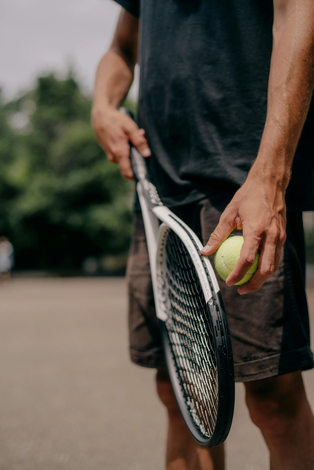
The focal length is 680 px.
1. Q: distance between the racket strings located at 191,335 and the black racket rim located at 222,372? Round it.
17 cm
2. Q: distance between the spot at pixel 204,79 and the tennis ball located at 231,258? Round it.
29 cm
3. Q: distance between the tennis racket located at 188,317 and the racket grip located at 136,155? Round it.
29 cm
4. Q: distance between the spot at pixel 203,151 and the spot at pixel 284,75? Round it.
17 cm
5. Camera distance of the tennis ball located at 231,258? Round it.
86 cm
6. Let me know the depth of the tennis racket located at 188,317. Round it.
98 cm
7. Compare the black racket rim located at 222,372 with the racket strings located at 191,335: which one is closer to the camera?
The black racket rim
